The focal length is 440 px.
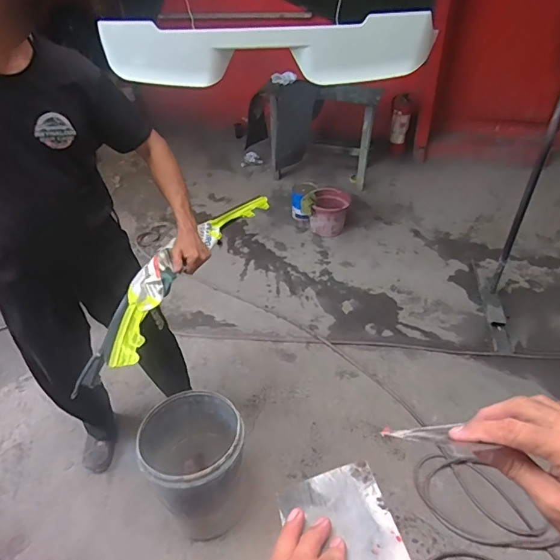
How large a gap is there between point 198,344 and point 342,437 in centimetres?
77.3

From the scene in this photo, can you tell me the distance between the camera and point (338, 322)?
2.098 m

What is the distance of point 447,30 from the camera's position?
2.263m

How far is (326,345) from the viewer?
78.08 inches

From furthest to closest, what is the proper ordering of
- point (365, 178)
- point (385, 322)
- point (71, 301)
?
point (365, 178), point (385, 322), point (71, 301)

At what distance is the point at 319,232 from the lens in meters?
2.557

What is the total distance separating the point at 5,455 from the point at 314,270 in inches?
62.18

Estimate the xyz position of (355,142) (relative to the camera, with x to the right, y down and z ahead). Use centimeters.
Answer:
(45.6, -83.1, 266.8)

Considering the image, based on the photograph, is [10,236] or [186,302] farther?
[186,302]

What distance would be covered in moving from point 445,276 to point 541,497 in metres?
2.009

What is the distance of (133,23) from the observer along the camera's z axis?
1.479m

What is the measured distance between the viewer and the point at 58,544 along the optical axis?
1374mm

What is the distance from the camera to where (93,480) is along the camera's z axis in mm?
1474

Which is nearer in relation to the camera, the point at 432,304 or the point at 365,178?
the point at 432,304

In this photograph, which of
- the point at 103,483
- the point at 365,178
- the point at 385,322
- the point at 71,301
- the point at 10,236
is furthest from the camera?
the point at 365,178

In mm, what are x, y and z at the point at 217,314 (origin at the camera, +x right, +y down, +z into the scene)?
(-312, 169, 2191)

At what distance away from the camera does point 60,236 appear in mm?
1081

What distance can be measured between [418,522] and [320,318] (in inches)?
39.26

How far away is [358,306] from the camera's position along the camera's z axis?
218.1 centimetres

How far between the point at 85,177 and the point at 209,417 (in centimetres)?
78.2

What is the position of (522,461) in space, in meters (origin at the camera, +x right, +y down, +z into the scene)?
(0.195, 0.146, 0.355)

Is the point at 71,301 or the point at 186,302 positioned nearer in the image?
the point at 71,301

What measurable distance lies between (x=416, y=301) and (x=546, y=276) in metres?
0.620
